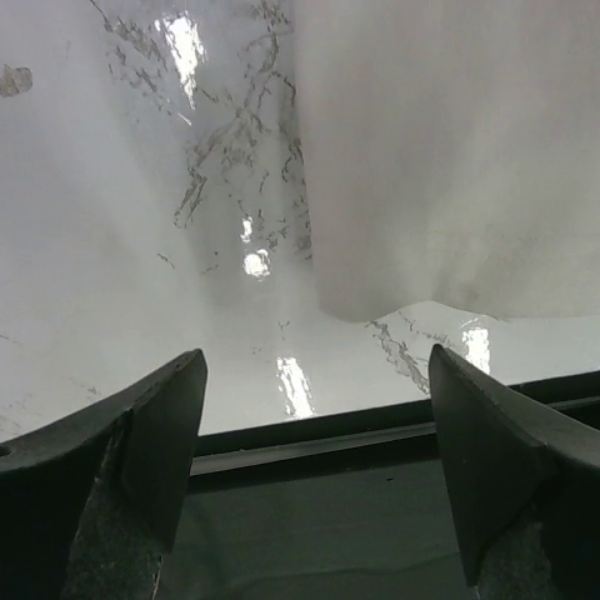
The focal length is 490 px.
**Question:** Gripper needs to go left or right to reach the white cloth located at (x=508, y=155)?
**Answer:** The white cloth? right.

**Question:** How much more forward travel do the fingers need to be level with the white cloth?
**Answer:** 42 millimetres in the pointing direction.

